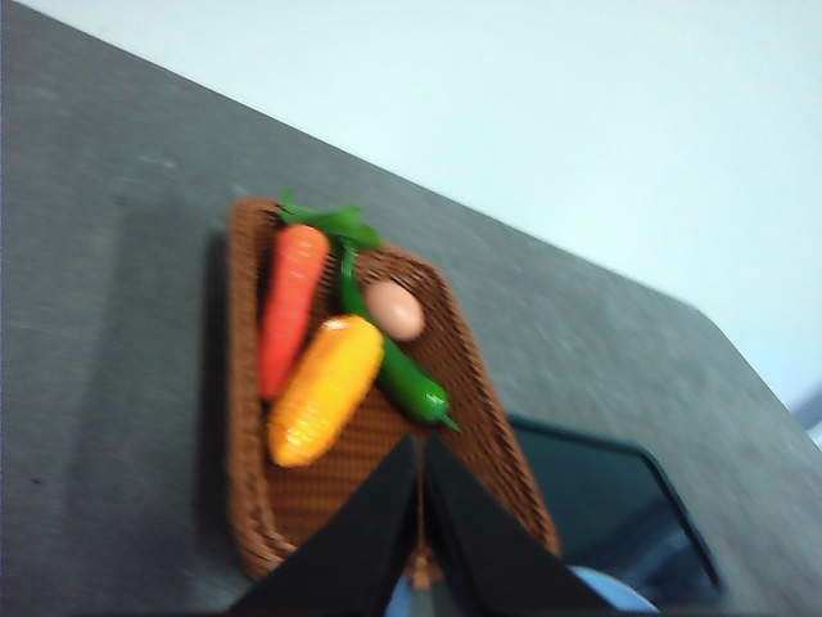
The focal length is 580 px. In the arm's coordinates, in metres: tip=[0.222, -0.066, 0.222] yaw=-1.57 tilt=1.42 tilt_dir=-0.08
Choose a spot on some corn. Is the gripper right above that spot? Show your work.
Corn: at (324, 392)
Spot straight below the gripper: below the image
Error right in the image ~ 0.012 m
Error up in the image ~ 0.180 m
Image right, in the arm's axes = (cos(yaw), sin(yaw)) = (cos(-1.57), sin(-1.57)) = (0.001, -1.000)
Image up, in the arm's axes = (-sin(yaw), cos(yaw)) = (1.000, 0.001)
Move = error right * image right + error up * image up = 0.012 * (0.001, -1.000) + 0.180 * (1.000, 0.001) = (0.180, -0.012) m
Target = tip + move = (0.222, -0.066) + (0.180, -0.012) = (0.402, -0.078) m
Distance to move = sqrt(0.180**2 + (-0.012)**2) = 0.180 m
Lined up (within 0.02 m)? 0.180 >= 0.02, so no
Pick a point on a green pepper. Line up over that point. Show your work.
Green pepper: at (400, 373)
Spot straight below the gripper: below the image
Error right in the image ~ 0.069 m
Error up in the image ~ 0.256 m
Image right, in the arm's axes = (cos(yaw), sin(yaw)) = (cos(-1.57), sin(-1.57)) = (0.001, -1.000)
Image up, in the arm's axes = (-sin(yaw), cos(yaw)) = (1.000, 0.001)
Move = error right * image right + error up * image up = 0.069 * (0.001, -1.000) + 0.256 * (1.000, 0.001) = (0.256, -0.069) m
Target = tip + move = (0.222, -0.066) + (0.256, -0.069) = (0.478, -0.135) m
Distance to move = sqrt(0.256**2 + (-0.069)**2) = 0.265 m
Lined up already (within 0.02 m)? 0.265 >= 0.02, so no
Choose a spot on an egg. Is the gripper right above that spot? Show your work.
Egg: at (394, 310)
Spot straight below the gripper: below the image
Error right in the image ~ 0.055 m
Error up in the image ~ 0.317 m
Image right, in the arm's axes = (cos(yaw), sin(yaw)) = (cos(-1.57), sin(-1.57)) = (0.001, -1.000)
Image up, in the arm's axes = (-sin(yaw), cos(yaw)) = (1.000, 0.001)
Move = error right * image right + error up * image up = 0.055 * (0.001, -1.000) + 0.317 * (1.000, 0.001) = (0.317, -0.055) m
Target = tip + move = (0.222, -0.066) + (0.317, -0.055) = (0.539, -0.121) m
Distance to move = sqrt(0.317**2 + (-0.055)**2) = 0.322 m
Lined up (within 0.02 m)? 0.322 >= 0.02, so no
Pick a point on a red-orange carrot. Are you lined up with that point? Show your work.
Red-orange carrot: at (289, 307)
Spot straight below the gripper: below the image
Error right in the image ~ -0.024 m
Error up in the image ~ 0.251 m
Image right, in the arm's axes = (cos(yaw), sin(yaw)) = (cos(-1.57), sin(-1.57)) = (0.001, -1.000)
Image up, in the arm's axes = (-sin(yaw), cos(yaw)) = (1.000, 0.001)
Move = error right * image right + error up * image up = -0.024 * (0.001, -1.000) + 0.251 * (1.000, 0.001) = (0.251, 0.024) m
Target = tip + move = (0.222, -0.066) + (0.251, 0.024) = (0.473, -0.042) m
Distance to move = sqrt(0.251**2 + 0.024**2) = 0.252 m
Lined up (within 0.02 m)? 0.252 >= 0.02, so no
